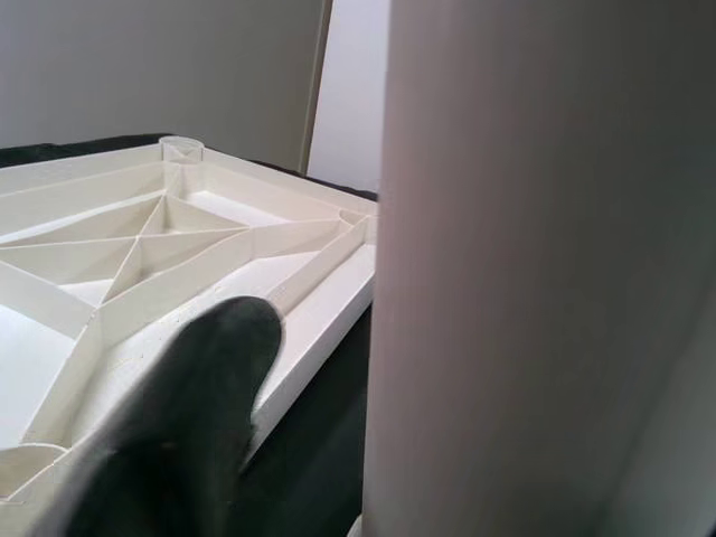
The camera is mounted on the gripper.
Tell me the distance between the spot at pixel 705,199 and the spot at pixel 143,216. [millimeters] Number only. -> 370
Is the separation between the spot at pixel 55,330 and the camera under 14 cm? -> No.
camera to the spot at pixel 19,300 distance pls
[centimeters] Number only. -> 22.9
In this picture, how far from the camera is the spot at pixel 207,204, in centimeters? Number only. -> 42.6
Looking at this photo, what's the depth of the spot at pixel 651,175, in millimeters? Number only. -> 40
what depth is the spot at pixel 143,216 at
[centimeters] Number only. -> 35.1
